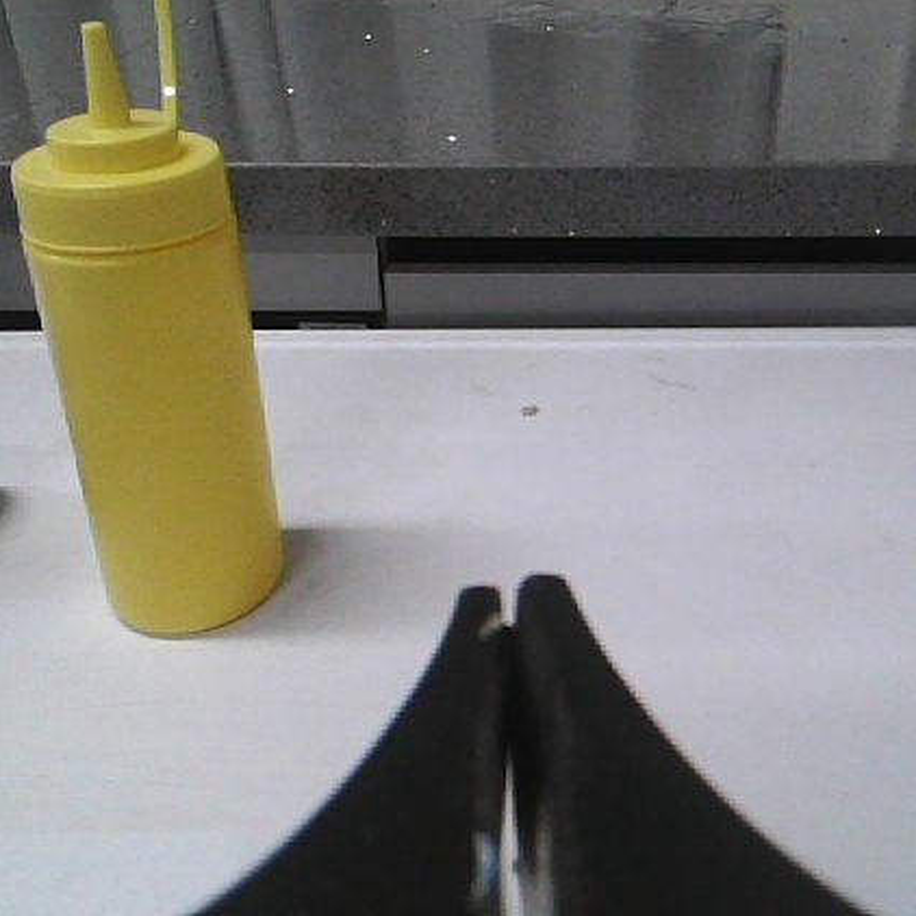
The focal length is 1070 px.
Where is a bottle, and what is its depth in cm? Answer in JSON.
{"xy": [131, 226], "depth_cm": 30.4}
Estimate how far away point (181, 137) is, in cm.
33.9
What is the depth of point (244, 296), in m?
0.344
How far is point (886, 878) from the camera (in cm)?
28.8
